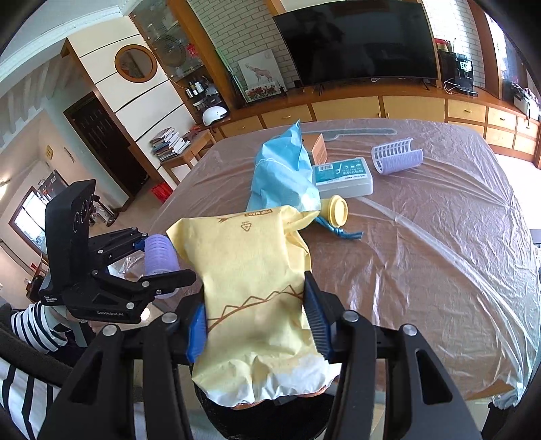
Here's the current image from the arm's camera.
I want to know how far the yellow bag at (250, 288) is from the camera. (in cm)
9.9 cm

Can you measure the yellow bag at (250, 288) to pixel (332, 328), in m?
0.044 m

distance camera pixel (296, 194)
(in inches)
8.4 in

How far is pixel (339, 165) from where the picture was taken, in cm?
26.2 cm

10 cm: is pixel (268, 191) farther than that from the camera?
yep

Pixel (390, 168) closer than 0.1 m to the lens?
nope

